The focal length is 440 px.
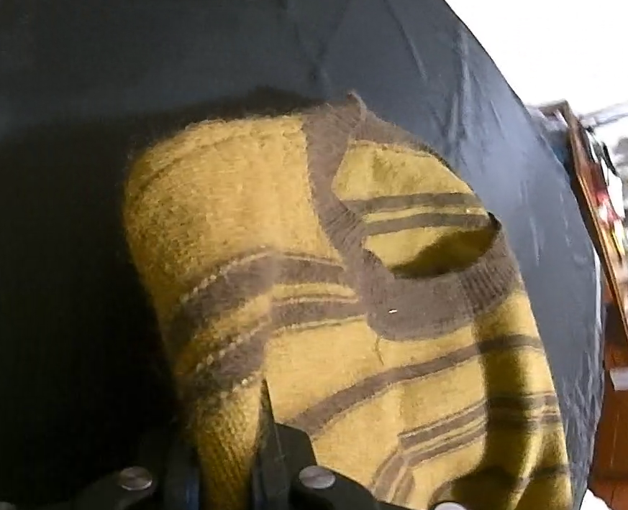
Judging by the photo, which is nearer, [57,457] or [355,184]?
[57,457]

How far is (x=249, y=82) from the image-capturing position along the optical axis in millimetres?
236

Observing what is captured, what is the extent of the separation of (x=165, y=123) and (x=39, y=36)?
7.8 cm

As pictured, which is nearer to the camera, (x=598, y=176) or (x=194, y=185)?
(x=194, y=185)

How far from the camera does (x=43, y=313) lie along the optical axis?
0.464ft

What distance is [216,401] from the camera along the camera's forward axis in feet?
0.283

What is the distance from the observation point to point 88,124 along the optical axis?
16.8cm

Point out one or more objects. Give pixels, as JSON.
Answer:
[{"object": "mustard striped sweater", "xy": [339, 307]}]

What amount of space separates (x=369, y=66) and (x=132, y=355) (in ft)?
0.887

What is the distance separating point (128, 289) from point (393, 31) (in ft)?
1.076

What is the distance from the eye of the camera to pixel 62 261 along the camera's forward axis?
151mm

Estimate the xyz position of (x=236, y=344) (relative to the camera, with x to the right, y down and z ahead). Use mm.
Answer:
(-17, 20, 95)

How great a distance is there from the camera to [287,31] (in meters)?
0.268

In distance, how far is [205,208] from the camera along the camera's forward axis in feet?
0.372

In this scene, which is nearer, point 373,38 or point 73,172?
point 73,172

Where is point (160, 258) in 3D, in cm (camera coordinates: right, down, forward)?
(-3.8, 0.1, 10.5)

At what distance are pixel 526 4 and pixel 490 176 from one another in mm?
1431

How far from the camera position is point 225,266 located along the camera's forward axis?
0.343 feet
